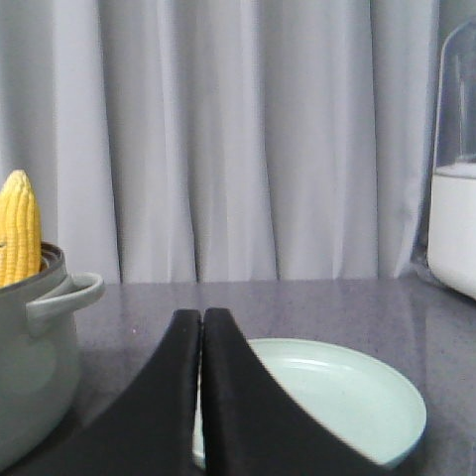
The white plate is positioned to the gripper's right.
Going by the hand-eye camera, the hand must shift toward the white plate down.
Along where the gripper points, the separation between its tips and the white plate is 22.0 cm.
